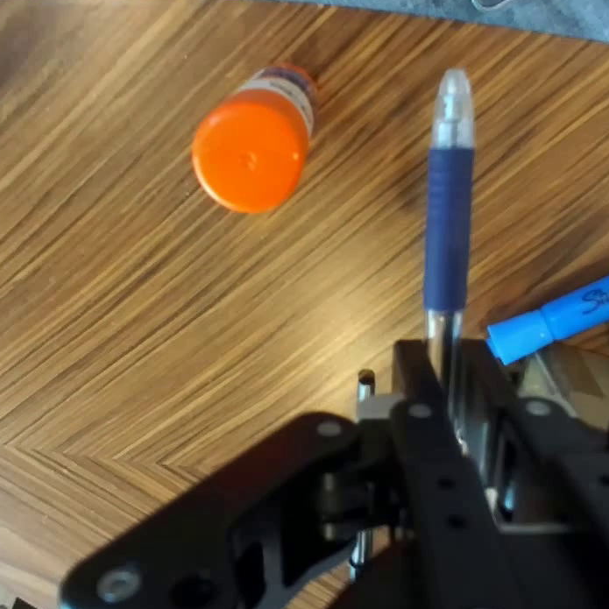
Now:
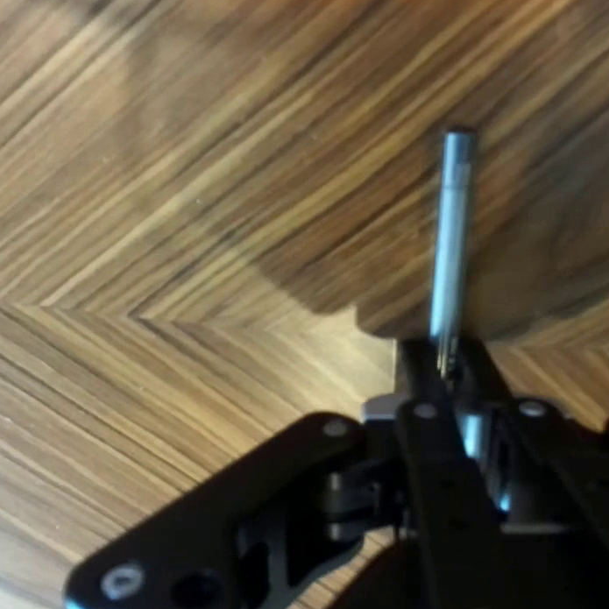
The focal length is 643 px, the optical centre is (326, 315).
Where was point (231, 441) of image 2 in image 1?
hidden
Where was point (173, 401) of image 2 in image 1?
hidden
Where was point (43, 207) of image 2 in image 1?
[116, 417]
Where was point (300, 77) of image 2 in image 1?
[237, 365]
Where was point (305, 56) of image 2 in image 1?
[239, 357]
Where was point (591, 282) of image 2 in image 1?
hidden
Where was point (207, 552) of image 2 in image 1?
on the gripper
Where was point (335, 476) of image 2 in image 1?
on the gripper
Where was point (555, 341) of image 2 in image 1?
hidden
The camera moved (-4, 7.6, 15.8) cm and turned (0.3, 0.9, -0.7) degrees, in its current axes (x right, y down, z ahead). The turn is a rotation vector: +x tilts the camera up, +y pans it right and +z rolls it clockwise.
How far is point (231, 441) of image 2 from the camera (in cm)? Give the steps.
In image 1: hidden, so can't triangulate
Depth ≈ 18.1 cm
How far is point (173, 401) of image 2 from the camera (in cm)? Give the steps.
In image 1: hidden, so can't triangulate
Depth ≈ 17.5 cm
